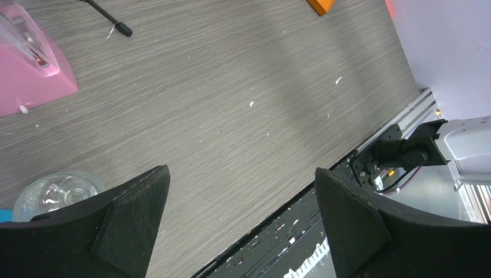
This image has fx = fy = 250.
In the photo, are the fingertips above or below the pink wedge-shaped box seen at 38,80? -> The fingertips appear below the pink wedge-shaped box seen at 38,80 in the photo.
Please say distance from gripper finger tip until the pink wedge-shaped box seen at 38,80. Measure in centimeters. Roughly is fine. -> The pink wedge-shaped box seen at 38,80 is 26cm away.
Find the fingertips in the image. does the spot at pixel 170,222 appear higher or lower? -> The spot at pixel 170,222 is lower in the image.
